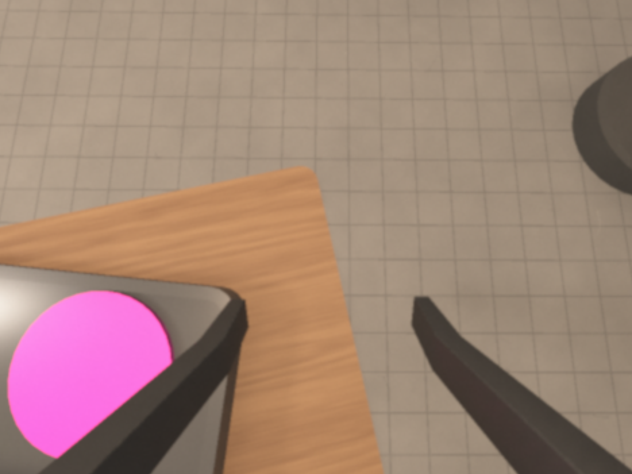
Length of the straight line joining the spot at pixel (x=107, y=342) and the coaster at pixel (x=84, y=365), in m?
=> About 0.016m
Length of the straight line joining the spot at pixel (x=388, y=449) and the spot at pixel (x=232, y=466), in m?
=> About 0.085m
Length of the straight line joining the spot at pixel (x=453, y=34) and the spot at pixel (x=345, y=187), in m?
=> About 0.136m
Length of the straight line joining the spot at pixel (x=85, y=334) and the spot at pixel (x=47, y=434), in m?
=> About 0.052m
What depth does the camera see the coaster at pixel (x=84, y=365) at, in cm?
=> About 15.7cm
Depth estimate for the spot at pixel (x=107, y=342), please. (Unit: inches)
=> About 6.2in
